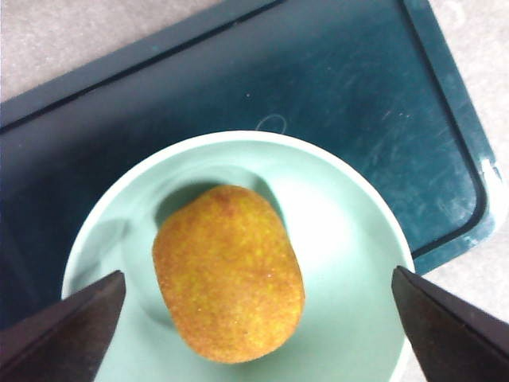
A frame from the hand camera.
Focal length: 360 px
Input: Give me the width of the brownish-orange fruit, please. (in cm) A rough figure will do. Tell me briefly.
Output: Just about 6 centimeters.
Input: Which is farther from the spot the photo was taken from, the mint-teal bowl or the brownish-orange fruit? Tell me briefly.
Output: the mint-teal bowl
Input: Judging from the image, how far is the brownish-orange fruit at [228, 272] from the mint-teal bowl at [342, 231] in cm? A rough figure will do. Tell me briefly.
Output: Best guess: 6 centimeters.
